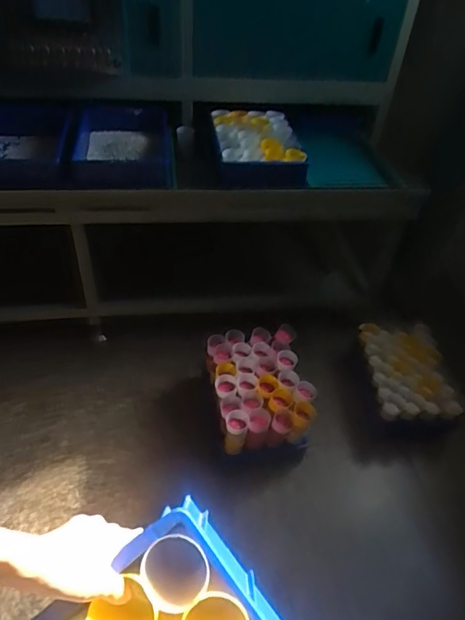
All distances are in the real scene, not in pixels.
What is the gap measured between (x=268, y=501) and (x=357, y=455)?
31.1 centimetres

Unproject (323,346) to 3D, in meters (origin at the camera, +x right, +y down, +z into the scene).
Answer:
(0.325, 0.129, 1.669)

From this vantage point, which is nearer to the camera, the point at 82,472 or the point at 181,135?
the point at 82,472

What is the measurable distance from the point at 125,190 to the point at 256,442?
782mm

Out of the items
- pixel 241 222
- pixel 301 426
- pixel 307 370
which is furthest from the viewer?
pixel 307 370

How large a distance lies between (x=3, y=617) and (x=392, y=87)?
172.6 cm

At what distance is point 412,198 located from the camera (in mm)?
1474

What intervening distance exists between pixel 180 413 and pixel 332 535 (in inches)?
23.32

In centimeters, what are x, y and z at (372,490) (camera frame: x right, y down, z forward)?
(43.3, 56.1, 145.3)

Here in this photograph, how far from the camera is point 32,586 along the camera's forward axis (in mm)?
378

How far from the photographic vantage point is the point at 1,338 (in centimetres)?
157.1

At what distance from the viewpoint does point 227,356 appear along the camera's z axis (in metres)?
1.41

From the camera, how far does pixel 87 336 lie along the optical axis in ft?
5.44

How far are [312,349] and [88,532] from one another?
1305 millimetres

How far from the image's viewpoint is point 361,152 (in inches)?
68.02

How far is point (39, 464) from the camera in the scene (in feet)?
4.40

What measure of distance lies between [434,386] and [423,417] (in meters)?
0.12

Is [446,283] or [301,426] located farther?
[446,283]

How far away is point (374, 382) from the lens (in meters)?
1.48

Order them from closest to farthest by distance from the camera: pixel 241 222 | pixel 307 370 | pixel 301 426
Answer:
pixel 301 426 < pixel 241 222 < pixel 307 370

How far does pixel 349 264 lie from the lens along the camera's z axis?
5.293 feet

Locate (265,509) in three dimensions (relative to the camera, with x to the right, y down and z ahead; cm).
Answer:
(9.9, 59.9, 140.7)
